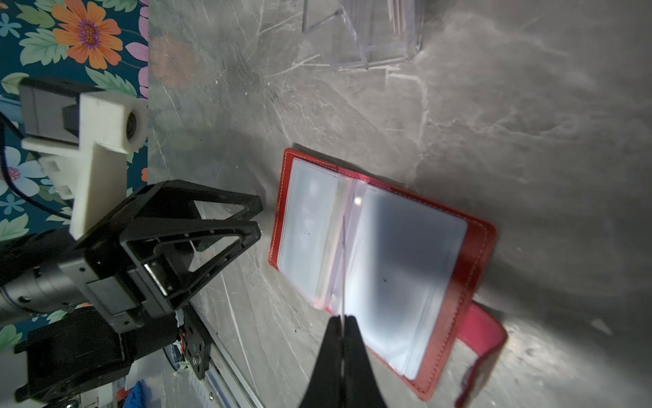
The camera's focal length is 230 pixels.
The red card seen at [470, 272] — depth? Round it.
5 inches
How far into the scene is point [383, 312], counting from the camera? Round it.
6 inches
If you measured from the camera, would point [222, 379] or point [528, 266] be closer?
point [528, 266]
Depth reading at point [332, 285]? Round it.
7 inches
